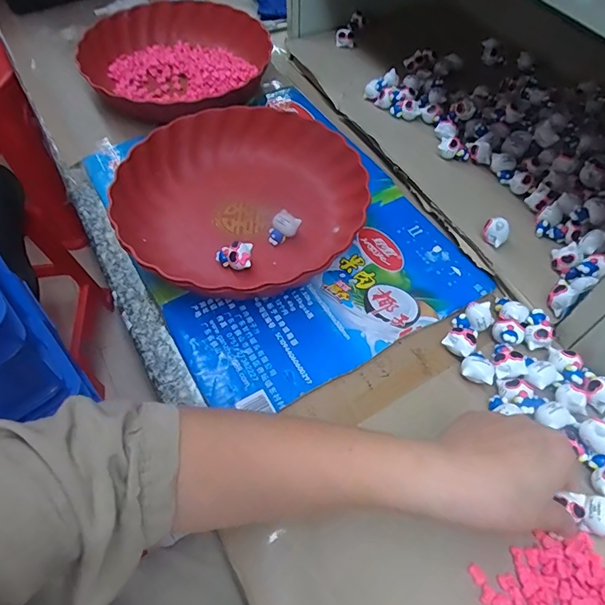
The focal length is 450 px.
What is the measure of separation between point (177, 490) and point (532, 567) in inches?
9.62

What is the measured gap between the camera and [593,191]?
1.506 feet

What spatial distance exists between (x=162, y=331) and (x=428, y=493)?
0.274 meters

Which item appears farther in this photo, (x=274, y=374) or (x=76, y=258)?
(x=76, y=258)

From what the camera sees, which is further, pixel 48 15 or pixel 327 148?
pixel 48 15

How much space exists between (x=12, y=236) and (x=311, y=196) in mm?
810

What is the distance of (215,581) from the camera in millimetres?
411

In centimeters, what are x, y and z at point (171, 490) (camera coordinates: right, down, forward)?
(-7.2, 10.4, 24.6)

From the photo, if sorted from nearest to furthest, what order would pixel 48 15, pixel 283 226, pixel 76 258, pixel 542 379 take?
pixel 542 379, pixel 283 226, pixel 48 15, pixel 76 258

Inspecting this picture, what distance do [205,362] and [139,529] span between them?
0.520 ft

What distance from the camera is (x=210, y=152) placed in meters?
0.513

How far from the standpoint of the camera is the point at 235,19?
0.650 meters

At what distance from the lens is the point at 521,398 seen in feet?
1.161

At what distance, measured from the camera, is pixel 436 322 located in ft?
1.348

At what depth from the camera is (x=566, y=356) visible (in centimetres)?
37.2

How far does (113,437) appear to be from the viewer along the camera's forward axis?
0.248 meters

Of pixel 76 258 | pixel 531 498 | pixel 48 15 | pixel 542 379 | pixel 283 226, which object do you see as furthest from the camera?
pixel 76 258

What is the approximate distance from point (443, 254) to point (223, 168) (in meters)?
0.264

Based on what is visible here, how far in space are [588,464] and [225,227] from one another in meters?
0.377

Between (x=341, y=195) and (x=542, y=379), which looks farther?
(x=341, y=195)

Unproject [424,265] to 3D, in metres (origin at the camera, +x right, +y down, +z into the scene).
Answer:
(0.122, -0.037, 0.450)

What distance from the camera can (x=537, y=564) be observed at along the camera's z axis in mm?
305

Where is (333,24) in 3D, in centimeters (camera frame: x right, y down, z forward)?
(4.6, -41.9, 67.3)
